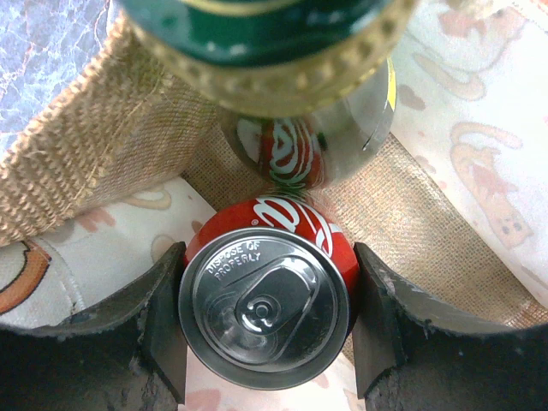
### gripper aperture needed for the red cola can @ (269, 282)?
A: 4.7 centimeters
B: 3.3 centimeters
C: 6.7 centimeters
A

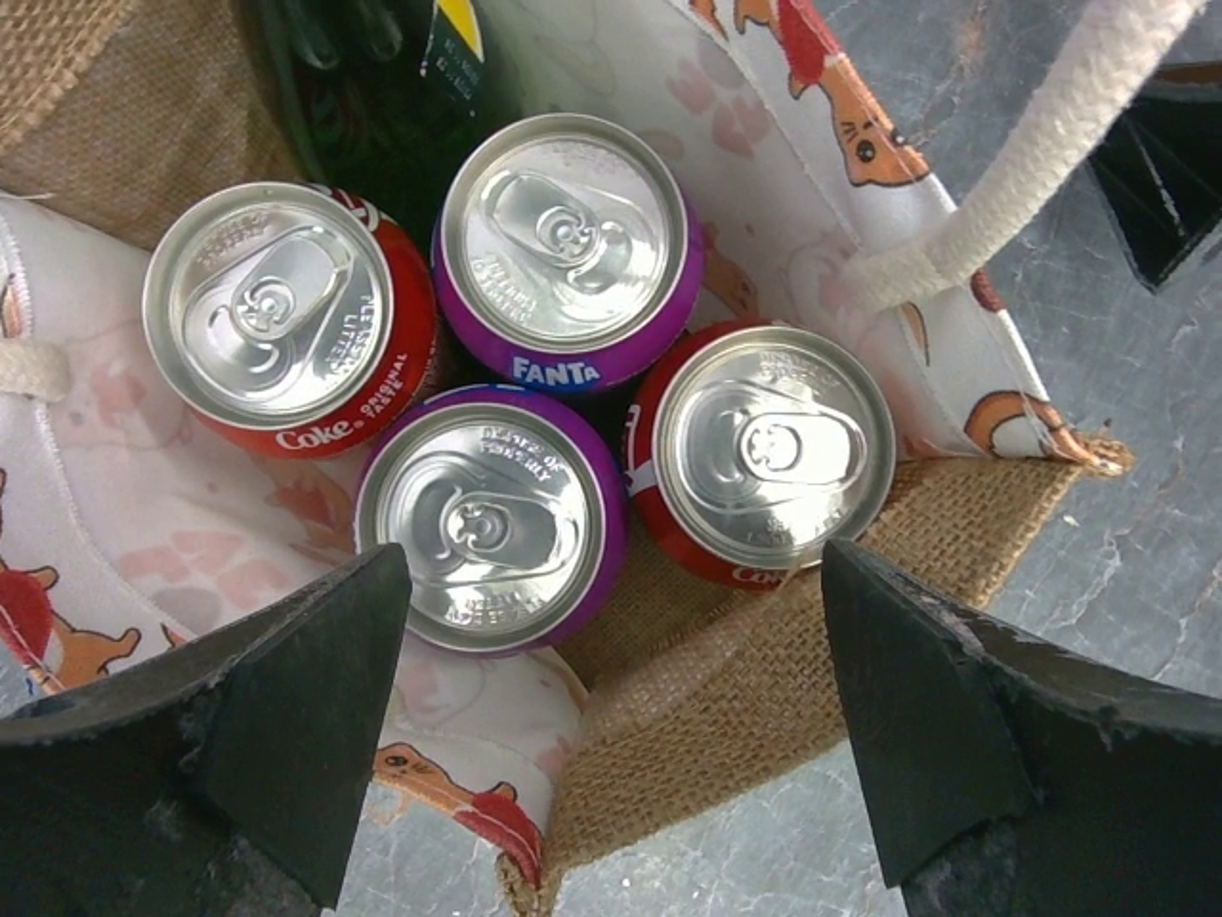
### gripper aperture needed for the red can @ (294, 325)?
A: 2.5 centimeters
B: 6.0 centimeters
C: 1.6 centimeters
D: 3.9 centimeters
B

